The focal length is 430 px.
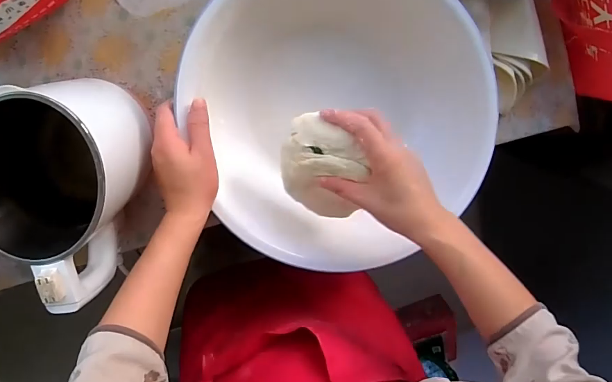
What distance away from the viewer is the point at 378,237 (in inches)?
19.26

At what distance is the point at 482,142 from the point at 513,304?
19.0 centimetres

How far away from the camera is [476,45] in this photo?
1.407 feet

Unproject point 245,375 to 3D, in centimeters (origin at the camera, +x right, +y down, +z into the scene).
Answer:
(-6.2, 20.1, 43.2)

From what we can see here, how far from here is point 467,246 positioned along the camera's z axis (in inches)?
14.59

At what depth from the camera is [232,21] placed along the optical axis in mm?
435

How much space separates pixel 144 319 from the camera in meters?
0.350

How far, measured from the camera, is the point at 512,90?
0.521m

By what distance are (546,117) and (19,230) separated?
0.717m

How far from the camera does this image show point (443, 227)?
0.374m

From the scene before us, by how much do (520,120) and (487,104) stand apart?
0.186 m

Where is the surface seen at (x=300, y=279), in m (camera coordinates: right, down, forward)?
(-0.007, 0.120, 0.573)

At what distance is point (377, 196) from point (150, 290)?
0.224 meters

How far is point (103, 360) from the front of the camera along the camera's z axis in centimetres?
29.4

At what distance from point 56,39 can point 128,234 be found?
0.934 ft

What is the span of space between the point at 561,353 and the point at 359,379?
21.2 cm

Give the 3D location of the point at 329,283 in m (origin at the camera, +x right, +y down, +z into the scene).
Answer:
(0.035, 0.131, 0.597)

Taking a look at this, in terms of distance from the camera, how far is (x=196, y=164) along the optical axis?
0.401m
